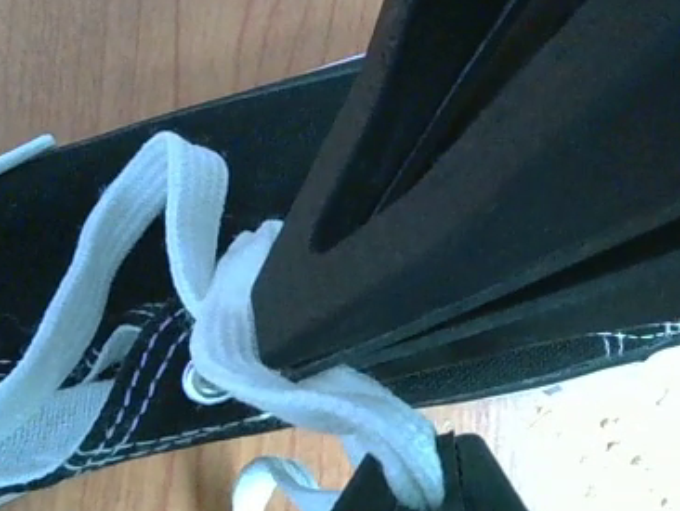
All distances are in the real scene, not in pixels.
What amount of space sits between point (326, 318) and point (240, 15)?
126mm

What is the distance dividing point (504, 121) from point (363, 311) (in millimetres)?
28

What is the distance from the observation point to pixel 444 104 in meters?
0.089

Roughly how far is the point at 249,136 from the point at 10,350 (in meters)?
0.063

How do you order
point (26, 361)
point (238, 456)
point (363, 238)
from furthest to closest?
point (238, 456)
point (26, 361)
point (363, 238)

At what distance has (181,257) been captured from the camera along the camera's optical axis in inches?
4.68

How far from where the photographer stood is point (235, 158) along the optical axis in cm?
15.6

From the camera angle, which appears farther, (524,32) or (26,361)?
(26,361)

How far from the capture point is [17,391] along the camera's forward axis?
0.123m

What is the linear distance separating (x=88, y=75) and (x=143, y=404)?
9.6 cm

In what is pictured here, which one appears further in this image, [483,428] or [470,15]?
[483,428]

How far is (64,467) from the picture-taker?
0.116m

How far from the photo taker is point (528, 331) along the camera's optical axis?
0.269 feet

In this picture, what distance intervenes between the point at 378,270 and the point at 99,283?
77 mm

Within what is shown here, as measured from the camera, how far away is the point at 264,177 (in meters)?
0.153

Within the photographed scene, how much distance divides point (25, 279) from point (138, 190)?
0.117 ft

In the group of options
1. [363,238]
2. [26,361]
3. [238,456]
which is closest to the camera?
[363,238]

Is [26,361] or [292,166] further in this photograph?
[292,166]

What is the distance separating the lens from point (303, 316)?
8.8 centimetres

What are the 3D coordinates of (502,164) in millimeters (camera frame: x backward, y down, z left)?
(-60, -8, -14)

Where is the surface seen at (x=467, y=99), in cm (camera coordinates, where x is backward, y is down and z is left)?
(-9.0, -2.0, -1.6)

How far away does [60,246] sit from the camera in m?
0.153

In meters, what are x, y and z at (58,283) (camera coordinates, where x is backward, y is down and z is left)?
(-0.152, 0.005, 0.055)
